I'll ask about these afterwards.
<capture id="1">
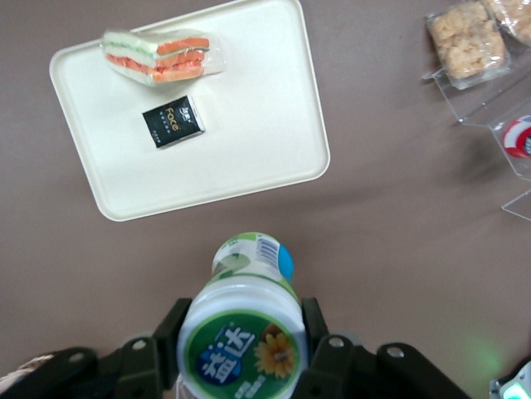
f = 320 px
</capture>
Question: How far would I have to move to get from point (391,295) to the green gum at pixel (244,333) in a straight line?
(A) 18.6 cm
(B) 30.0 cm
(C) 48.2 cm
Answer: C

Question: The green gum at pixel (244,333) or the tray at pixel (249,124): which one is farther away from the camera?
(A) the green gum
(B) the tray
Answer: B

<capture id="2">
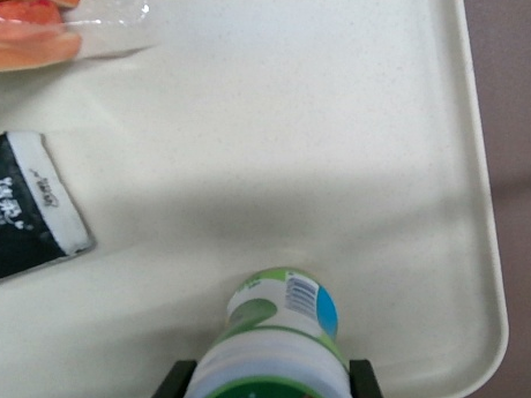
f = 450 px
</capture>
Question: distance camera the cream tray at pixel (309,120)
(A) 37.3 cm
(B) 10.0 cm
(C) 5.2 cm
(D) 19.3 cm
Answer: D

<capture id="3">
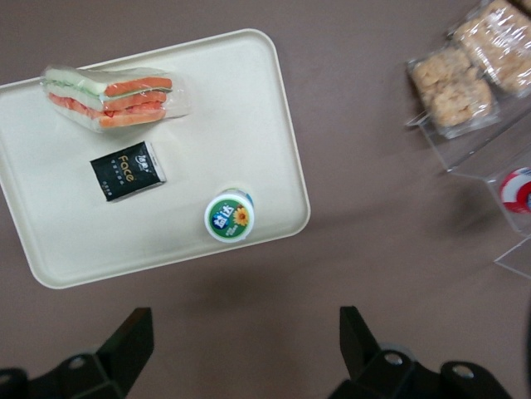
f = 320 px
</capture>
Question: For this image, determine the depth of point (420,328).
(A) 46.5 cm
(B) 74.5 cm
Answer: A

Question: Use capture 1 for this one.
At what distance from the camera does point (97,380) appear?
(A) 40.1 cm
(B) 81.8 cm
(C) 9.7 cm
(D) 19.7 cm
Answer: C

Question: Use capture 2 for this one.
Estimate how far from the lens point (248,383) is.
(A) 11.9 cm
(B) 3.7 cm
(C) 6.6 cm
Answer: A

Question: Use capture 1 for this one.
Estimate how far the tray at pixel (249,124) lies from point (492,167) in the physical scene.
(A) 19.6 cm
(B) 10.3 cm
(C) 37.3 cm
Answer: C

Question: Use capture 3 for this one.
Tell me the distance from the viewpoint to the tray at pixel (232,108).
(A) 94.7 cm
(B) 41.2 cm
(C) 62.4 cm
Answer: B

